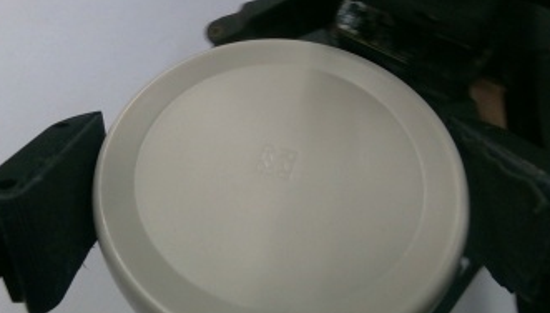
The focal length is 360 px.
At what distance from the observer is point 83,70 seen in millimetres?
304

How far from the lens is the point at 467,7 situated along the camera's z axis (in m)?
0.081

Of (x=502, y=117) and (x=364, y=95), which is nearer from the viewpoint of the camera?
(x=364, y=95)

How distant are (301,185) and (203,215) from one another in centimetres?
2.1

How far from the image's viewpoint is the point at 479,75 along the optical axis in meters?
0.124

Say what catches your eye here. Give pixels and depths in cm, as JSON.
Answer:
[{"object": "lid", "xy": [279, 190], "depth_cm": 7.6}]

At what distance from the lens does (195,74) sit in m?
0.091

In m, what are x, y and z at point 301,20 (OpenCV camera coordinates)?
(0.010, -0.053, 0.143)

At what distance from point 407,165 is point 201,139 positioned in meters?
0.046

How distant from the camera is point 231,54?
9.4 centimetres

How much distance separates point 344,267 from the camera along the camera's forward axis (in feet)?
0.223

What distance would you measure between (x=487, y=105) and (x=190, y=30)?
0.282 metres

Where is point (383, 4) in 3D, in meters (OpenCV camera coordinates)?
(0.029, -0.042, 0.102)

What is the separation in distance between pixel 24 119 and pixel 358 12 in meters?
0.274

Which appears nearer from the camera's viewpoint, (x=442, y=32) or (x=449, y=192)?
(x=449, y=192)

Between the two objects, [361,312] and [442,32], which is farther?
[442,32]

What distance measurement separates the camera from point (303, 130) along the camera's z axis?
0.275 feet

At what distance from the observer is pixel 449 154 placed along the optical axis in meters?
0.081
